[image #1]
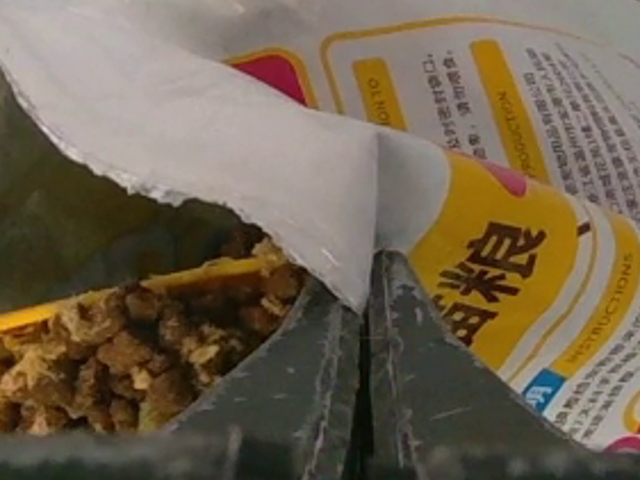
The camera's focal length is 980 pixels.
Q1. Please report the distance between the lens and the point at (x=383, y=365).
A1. 10.1 centimetres

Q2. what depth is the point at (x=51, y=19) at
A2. 16.3 centimetres

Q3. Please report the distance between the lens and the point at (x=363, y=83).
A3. 18.8 centimetres

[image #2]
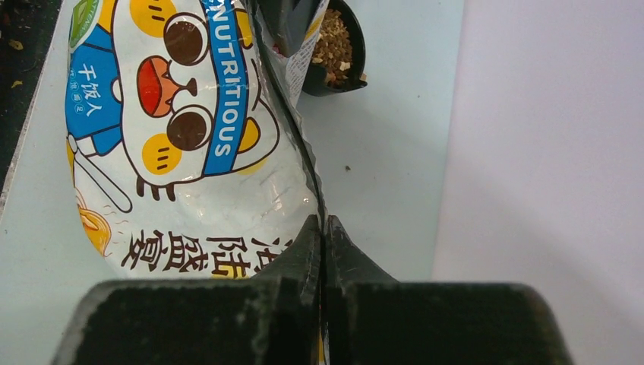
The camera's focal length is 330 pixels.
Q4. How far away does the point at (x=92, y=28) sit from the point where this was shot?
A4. 17.8 centimetres

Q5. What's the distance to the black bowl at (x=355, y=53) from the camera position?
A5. 46.9 centimetres

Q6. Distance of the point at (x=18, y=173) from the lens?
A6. 26.6 centimetres

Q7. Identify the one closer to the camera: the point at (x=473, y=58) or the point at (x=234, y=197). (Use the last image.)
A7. The point at (x=234, y=197)

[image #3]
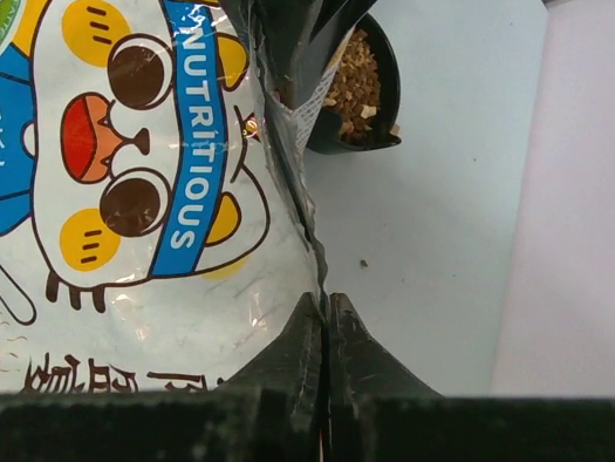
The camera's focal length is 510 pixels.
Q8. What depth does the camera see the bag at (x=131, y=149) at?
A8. 19.7 centimetres

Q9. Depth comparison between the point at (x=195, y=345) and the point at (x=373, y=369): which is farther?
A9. The point at (x=195, y=345)

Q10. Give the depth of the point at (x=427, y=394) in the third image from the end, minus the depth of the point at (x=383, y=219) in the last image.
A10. -46.0 centimetres

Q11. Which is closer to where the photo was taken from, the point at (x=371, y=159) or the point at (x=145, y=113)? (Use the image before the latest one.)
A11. The point at (x=145, y=113)

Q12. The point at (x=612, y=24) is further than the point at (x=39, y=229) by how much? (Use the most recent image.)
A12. 55.8 centimetres

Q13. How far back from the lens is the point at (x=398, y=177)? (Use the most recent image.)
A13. 56.8 centimetres

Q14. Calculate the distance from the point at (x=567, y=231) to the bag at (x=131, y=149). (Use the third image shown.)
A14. 67.6 centimetres

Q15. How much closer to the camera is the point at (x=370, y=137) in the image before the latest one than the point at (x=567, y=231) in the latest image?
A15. 14.2 centimetres

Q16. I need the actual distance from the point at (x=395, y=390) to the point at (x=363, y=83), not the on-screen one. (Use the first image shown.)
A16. 10.4 centimetres

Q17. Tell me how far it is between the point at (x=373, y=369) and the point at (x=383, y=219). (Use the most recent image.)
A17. 47.2 centimetres

